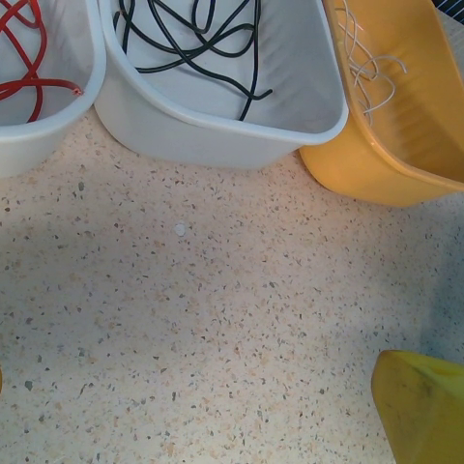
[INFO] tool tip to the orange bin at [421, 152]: 35 centimetres.
